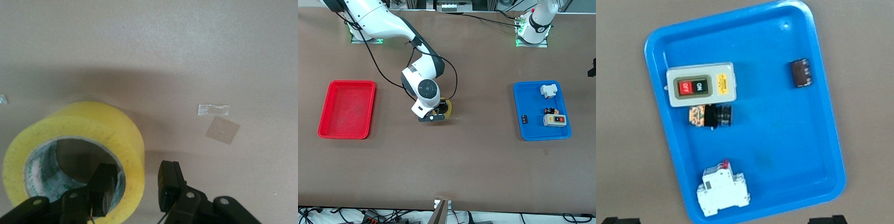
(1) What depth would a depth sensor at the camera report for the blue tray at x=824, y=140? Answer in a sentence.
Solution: The blue tray at x=824, y=140 is at a depth of 0.615m.
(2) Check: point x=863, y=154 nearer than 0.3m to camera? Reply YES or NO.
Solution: NO
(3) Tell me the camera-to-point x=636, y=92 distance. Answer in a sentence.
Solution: In this image, the depth of point x=636, y=92 is roughly 0.603m.
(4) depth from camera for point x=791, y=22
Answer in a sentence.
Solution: The depth of point x=791, y=22 is 0.586m.
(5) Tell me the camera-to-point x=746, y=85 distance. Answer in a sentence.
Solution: Measured from the camera, point x=746, y=85 is 0.605m away.
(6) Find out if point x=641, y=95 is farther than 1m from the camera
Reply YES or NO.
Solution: NO
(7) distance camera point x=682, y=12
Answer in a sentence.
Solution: Seen from the camera, point x=682, y=12 lies at a depth of 0.582m.
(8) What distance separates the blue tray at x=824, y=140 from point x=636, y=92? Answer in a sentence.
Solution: From the blue tray at x=824, y=140 to point x=636, y=92 it is 0.314m.
